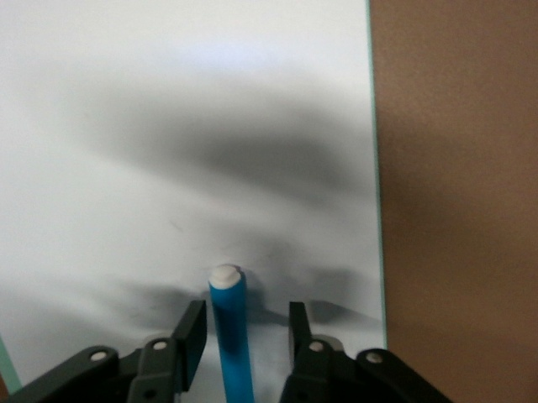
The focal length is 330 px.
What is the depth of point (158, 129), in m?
0.146
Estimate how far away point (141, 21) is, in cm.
13.4
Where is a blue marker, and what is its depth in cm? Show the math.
Pixel: (227, 281)
Endpoints: (217, 335), (246, 333)
Span in pixels = sqrt((246 - 217)**2 + (335 - 333)**2) = 29 px
Real span ~ 1.4 cm
Distance from the camera = focal length * real span / span in pixels = 330 * 1.4 / 29 = 15.9 cm
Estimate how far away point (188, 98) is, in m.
0.142
